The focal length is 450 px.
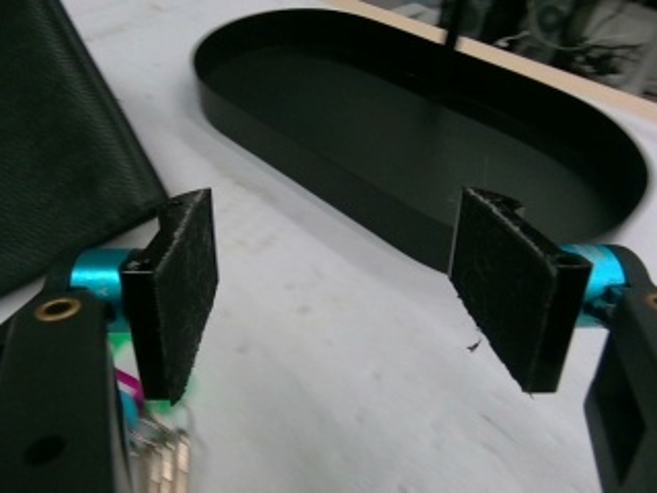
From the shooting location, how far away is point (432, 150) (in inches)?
11.23

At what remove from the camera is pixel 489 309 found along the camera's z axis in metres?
0.094

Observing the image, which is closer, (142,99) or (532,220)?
(532,220)

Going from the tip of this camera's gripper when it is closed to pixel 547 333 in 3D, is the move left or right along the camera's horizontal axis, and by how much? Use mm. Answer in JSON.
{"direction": "right", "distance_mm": 35}

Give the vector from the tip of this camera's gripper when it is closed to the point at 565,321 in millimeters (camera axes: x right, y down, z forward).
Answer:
(38, 6, -36)

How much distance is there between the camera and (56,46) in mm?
218

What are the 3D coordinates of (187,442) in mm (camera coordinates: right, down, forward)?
(-50, 70, 155)

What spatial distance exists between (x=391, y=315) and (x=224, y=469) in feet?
0.304

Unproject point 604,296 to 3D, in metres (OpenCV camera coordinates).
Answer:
(0.048, 0.009, 0.081)

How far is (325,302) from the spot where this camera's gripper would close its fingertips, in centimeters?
9.3

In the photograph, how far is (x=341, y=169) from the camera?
0.224 metres

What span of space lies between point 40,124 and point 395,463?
22.1 cm

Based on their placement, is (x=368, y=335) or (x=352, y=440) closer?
(x=352, y=440)

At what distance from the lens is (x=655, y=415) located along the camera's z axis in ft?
0.192

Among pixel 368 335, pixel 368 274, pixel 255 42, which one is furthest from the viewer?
pixel 255 42

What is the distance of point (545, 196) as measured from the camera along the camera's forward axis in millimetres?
261

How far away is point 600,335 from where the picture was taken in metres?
0.201

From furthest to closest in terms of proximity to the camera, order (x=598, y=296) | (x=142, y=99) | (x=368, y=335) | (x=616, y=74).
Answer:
(x=616, y=74), (x=142, y=99), (x=368, y=335), (x=598, y=296)

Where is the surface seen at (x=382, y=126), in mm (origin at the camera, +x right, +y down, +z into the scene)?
(36, -81, 302)

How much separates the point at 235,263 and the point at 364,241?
0.218 feet

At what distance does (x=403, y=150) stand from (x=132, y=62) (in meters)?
0.233

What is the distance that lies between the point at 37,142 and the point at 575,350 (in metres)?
0.265

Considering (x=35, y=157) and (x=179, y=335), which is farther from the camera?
(x=35, y=157)

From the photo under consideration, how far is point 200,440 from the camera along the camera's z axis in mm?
160

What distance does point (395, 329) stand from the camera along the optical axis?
0.197 meters

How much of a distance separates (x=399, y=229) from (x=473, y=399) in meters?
0.083

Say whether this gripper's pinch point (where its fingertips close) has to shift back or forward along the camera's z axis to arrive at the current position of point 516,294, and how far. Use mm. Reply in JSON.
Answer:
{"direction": "back", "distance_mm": 29}
